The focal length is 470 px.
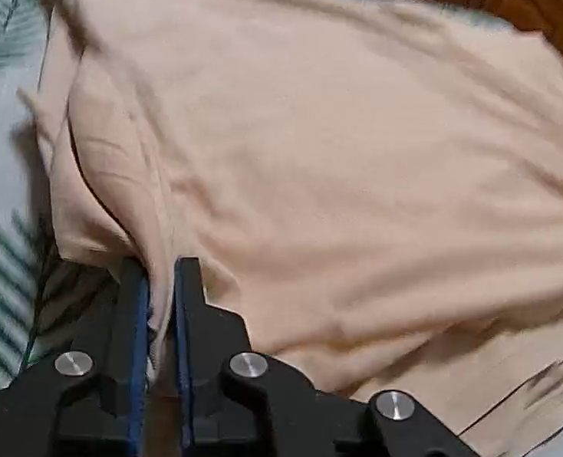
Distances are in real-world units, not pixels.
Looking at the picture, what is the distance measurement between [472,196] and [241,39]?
6.46 inches

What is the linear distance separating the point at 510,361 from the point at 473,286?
0.041 m

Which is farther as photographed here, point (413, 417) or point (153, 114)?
point (153, 114)

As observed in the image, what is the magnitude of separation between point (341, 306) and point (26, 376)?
0.113m

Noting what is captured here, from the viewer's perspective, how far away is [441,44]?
0.380 metres

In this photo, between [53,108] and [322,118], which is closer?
[53,108]

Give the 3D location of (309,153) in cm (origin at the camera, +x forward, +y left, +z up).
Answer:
(22.1, -1.3, 3.4)

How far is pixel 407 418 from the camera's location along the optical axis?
0.074 m

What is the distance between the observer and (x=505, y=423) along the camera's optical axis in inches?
6.79

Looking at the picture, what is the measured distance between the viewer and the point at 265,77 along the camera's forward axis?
0.254m

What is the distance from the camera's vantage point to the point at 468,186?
0.803 feet

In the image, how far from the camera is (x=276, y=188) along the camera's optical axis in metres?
0.198

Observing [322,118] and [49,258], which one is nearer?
[49,258]

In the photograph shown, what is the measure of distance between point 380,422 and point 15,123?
0.200m

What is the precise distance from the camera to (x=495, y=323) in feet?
0.649

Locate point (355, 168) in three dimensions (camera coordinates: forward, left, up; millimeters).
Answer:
(223, -36, 27)

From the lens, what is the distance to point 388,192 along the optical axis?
218 millimetres
